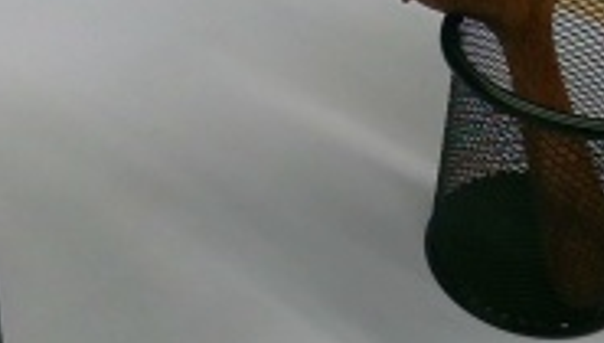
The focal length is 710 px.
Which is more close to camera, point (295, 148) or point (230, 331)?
point (230, 331)
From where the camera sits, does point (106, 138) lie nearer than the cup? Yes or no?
no
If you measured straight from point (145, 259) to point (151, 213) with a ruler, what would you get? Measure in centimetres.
2.6
